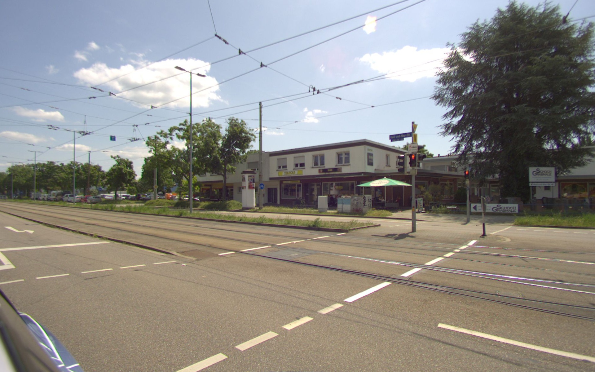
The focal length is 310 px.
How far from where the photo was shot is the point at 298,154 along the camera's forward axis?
122 feet

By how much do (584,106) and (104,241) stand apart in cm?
3320

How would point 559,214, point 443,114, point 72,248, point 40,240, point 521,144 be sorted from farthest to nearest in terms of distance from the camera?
point 443,114, point 521,144, point 559,214, point 40,240, point 72,248

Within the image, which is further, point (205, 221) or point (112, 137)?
point (112, 137)

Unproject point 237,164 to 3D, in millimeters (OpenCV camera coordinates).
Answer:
(-8069, -2896, 44760)

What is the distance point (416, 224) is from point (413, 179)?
1692cm

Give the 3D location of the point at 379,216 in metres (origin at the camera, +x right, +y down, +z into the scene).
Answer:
(6.37, 2.25, 22.83)

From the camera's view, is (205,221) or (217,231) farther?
(205,221)

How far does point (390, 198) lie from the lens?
3277 centimetres

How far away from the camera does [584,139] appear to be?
2710 cm

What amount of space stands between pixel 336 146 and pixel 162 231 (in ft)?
76.8

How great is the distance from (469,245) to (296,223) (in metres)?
7.71

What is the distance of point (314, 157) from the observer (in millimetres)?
36127

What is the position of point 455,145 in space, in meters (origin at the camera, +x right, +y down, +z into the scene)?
(16.78, -3.95, 31.94)

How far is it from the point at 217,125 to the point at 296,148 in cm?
973

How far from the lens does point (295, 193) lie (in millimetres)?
39944

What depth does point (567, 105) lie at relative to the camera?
2457cm

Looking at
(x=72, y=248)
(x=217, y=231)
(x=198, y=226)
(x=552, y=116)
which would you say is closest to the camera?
(x=72, y=248)

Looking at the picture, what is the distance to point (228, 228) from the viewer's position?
561 inches

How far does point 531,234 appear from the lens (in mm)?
12076

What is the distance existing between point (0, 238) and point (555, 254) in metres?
17.5

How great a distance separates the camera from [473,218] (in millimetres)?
20517

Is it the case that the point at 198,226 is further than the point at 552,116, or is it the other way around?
the point at 552,116
